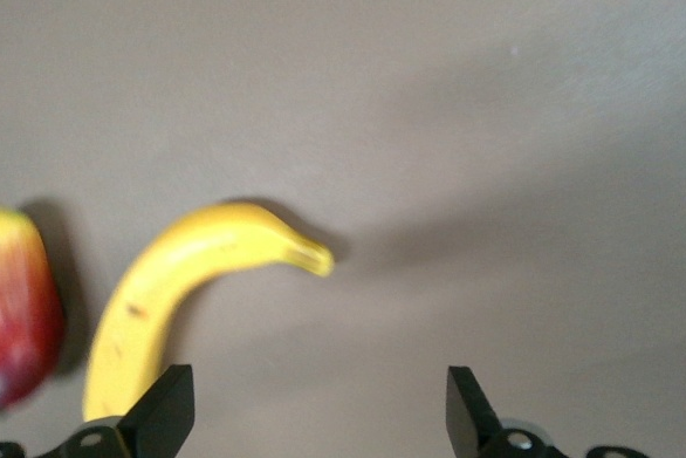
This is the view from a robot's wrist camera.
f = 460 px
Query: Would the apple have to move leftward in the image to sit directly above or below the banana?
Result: no
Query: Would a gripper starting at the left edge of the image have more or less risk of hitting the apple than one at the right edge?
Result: more
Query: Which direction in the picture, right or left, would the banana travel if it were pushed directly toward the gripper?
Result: right
